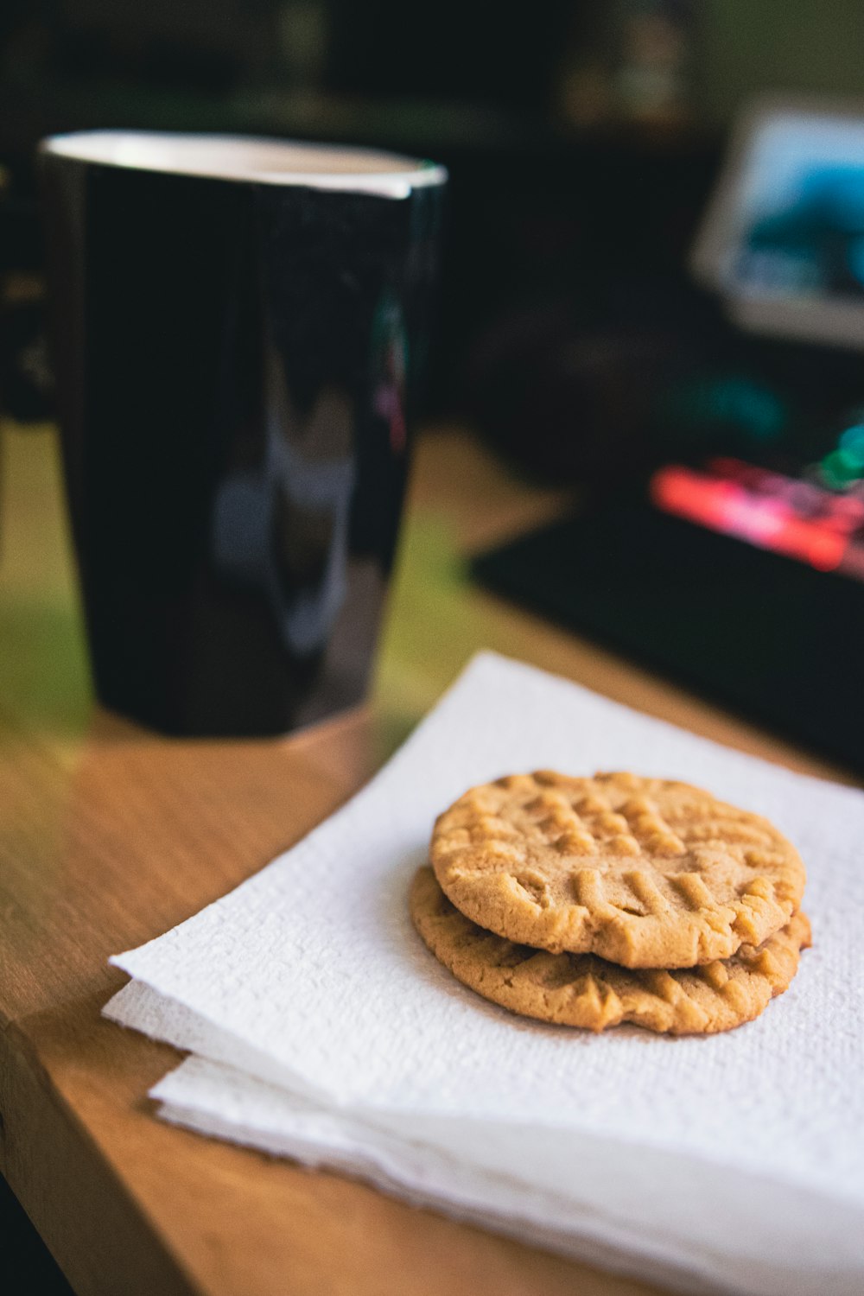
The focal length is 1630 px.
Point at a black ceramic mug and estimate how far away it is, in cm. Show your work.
Pixel: (238, 412)
Endpoints: (232, 733), (238, 137)
Size in pixels = sqrt((238 - 232)**2 + (733 - 137)**2) = 596 px
True size ~ 12.1 cm
Distance = focal length * true size / size in pixels = 1630 * 12.1 / 596 = 33.1 cm
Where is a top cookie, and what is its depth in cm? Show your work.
Pixel: (617, 868)
Endpoints: (433, 845), (803, 889)
Size in pixels = sqrt((803 - 433)**2 + (889 - 845)**2) = 373 px
True size ~ 6.5 cm
Distance = focal length * true size / size in pixels = 1630 * 6.5 / 373 = 28.4 cm
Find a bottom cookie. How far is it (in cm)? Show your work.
Pixel: (605, 980)
Endpoints: (430, 949), (780, 992)
Size in pixels = sqrt((780 - 430)**2 + (992 - 949)**2) = 353 px
True size ~ 5.8 cm
Distance = focal length * true size / size in pixels = 1630 * 5.8 / 353 = 26.8 cm
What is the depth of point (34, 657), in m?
0.38
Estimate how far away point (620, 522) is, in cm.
45.0
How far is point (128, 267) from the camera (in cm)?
31.4
